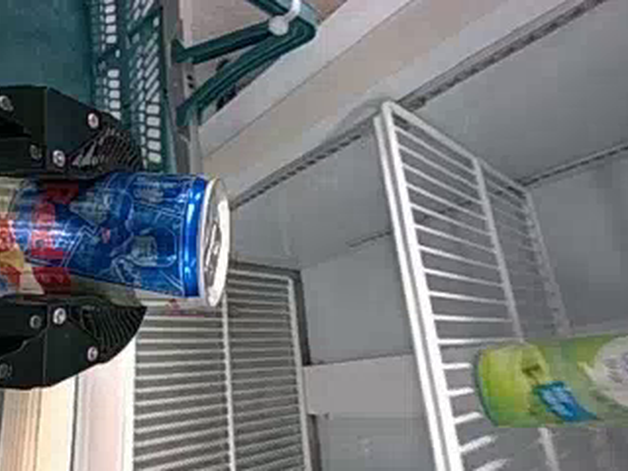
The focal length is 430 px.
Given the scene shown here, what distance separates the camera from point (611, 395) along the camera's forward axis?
10.23 inches

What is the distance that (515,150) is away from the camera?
18.79 inches

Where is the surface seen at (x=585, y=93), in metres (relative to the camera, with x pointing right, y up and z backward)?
(0.237, 0.125, -0.388)

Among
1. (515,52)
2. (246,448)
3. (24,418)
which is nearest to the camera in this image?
(515,52)

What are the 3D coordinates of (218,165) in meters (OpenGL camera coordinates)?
(-0.095, 0.069, -0.419)

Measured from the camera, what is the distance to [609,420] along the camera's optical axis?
268mm

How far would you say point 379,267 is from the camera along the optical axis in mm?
743

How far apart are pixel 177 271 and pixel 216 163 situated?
28.8 centimetres

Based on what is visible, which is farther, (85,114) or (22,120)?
(85,114)

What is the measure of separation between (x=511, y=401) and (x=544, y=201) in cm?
35.9

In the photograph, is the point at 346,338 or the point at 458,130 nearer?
the point at 458,130

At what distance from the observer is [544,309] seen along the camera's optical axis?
21.01 inches

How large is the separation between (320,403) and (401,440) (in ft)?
0.512

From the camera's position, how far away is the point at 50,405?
0.492m

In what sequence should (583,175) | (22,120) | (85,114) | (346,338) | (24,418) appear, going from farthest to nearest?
(346,338)
(583,175)
(24,418)
(85,114)
(22,120)

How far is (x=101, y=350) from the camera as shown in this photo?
5.70 inches

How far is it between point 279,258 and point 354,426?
31.4 centimetres

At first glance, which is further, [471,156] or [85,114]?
[471,156]

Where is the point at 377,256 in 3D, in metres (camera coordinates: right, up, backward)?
(0.108, -0.036, -0.747)

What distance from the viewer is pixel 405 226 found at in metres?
0.309

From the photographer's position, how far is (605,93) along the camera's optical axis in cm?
39.3

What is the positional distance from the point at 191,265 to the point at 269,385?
0.658 meters

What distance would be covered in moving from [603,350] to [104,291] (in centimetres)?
28.5
